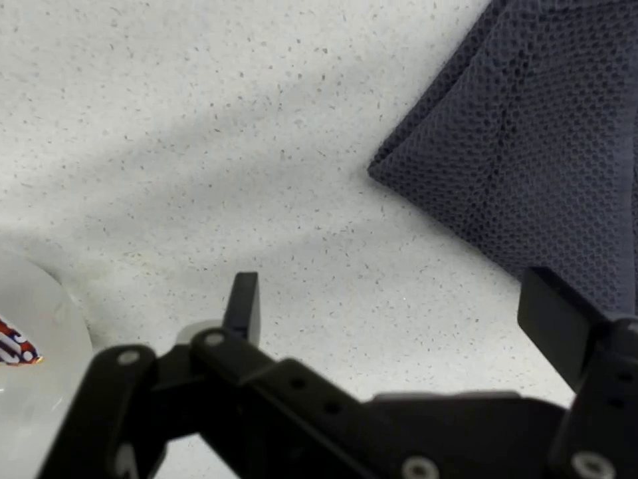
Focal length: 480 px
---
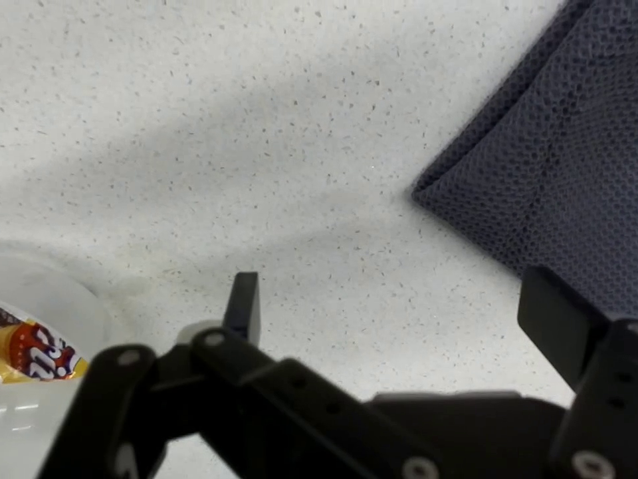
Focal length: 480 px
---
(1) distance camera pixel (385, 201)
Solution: Pixel (385, 201) sits 33.0 centimetres from the camera.
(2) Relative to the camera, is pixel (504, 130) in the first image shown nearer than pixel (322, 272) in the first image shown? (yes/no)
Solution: yes
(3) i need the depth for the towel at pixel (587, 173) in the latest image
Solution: The towel at pixel (587, 173) in the latest image sits 29.7 centimetres from the camera.
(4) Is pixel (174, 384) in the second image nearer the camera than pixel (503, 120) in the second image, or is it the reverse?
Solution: Between pixel (174, 384) in the second image and pixel (503, 120) in the second image, the one that comes first in depth is pixel (174, 384) in the second image.
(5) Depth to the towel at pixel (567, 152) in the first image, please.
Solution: Along the camera's viewing axis, the towel at pixel (567, 152) in the first image is 28.2 centimetres out.
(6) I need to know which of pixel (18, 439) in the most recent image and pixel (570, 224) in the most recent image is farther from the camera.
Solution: Looking at pixel (18, 439) in the most recent image and pixel (570, 224) in the most recent image, the one further back is pixel (18, 439) in the most recent image.
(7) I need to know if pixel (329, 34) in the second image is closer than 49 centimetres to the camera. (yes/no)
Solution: yes
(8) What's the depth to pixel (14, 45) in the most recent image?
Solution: Looking through the camera, pixel (14, 45) in the most recent image is about 28.1 centimetres away.
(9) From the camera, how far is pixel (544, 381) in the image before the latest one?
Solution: Pixel (544, 381) in the image before the latest one sits 39.5 centimetres from the camera.
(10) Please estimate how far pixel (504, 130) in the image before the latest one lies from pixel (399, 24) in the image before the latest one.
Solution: The distance separating pixel (504, 130) in the image before the latest one and pixel (399, 24) in the image before the latest one is roughly 8.1 centimetres.
